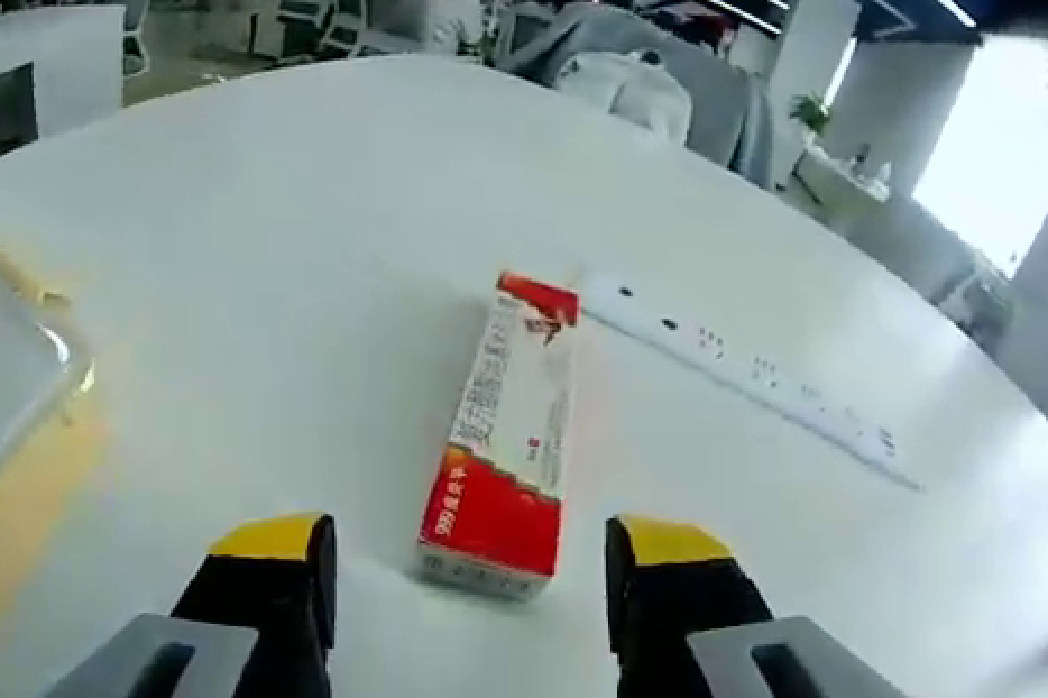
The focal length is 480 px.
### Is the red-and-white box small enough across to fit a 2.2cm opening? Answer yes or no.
No

